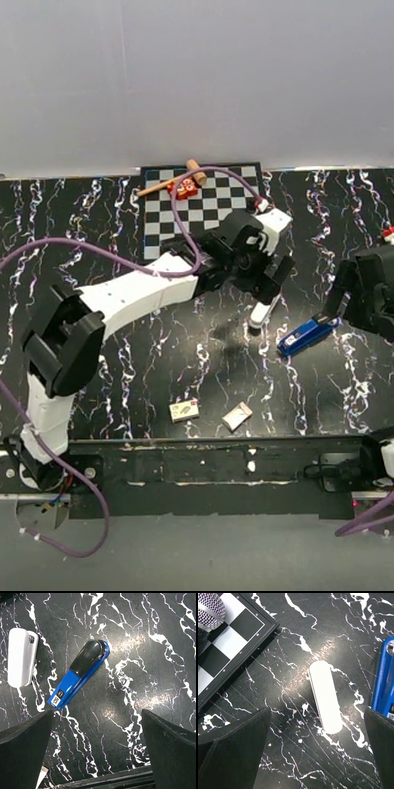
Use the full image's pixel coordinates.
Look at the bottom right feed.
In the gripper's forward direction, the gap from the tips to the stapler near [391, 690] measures 65 mm.
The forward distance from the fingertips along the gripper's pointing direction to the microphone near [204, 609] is 108 mm.
